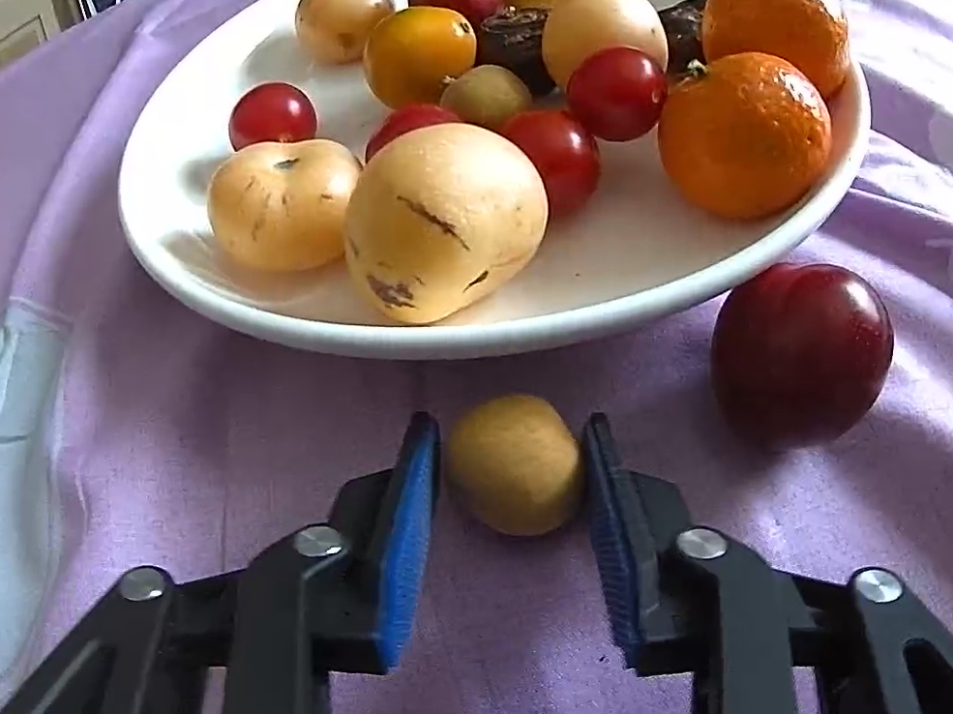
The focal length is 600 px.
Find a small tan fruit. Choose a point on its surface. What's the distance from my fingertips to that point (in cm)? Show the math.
Where the fingertips would meet: pixel (509, 433), depth: about 13.1 cm
Small tan fruit: pixel (515, 463), depth: about 10.4 cm
Forward = object depth - fingertip depth = 10.4 - 13.1 = -2.7 cm
Right of the fingertips: about 0.1 cm
Down from the fingertips: about -0.1 cm
Distance = sqrt(forward^2 + right^2 + down^2) = sqrt((-2.7)^2 + 0.1^2 + (-0.1)^2) = 2.7 cm
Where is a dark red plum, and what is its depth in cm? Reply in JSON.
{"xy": [802, 354], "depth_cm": 10.3}
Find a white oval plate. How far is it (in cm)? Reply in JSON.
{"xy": [200, 289], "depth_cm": 12.1}
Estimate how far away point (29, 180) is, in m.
0.245
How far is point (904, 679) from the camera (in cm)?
4.7
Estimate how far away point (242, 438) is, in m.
0.137
